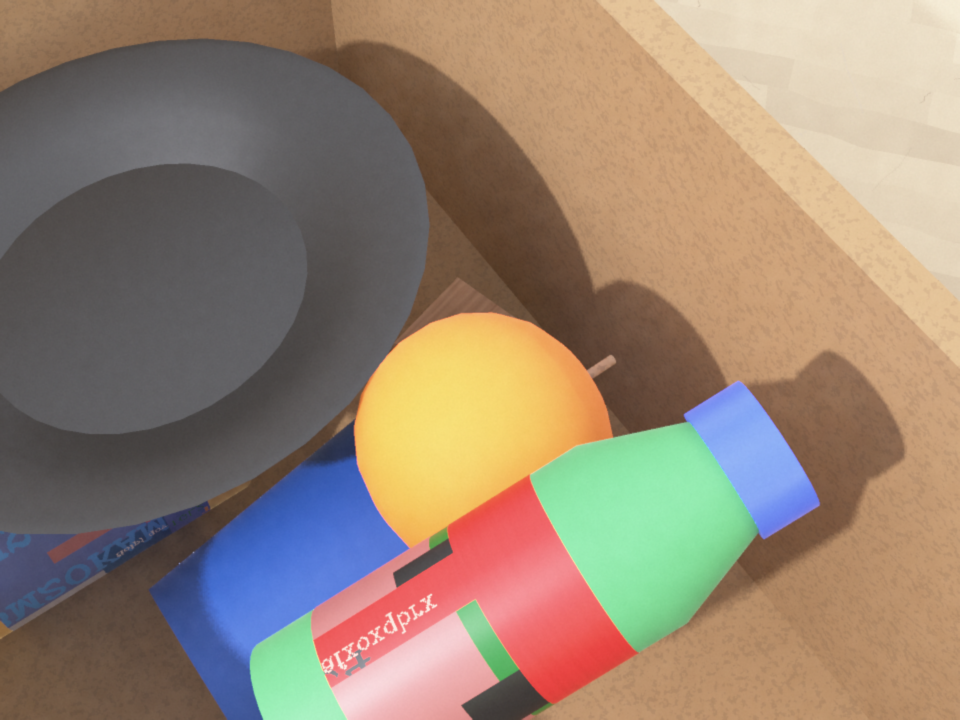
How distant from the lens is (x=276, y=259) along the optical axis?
348mm

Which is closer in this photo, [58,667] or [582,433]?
[582,433]

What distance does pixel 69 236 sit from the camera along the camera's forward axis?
14.25 inches

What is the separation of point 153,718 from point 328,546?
0.329 ft

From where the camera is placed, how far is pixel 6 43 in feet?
1.29

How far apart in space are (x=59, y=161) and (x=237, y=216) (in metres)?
0.06

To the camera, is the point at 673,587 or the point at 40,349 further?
the point at 40,349

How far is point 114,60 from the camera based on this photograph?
0.38 metres

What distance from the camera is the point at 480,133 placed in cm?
41.4

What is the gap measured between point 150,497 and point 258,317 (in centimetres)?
6.3

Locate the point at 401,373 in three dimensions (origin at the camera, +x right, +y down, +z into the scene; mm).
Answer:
(-18, 3, 294)

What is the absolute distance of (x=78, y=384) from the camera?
333 millimetres

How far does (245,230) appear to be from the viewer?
35.5 cm

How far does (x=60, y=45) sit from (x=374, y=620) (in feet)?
0.79

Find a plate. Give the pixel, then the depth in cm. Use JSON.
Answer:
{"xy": [189, 273], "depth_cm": 34.9}

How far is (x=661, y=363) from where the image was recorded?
0.39m

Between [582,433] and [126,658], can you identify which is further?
[126,658]

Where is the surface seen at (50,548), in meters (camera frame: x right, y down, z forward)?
(-0.123, 0.054, 0.370)
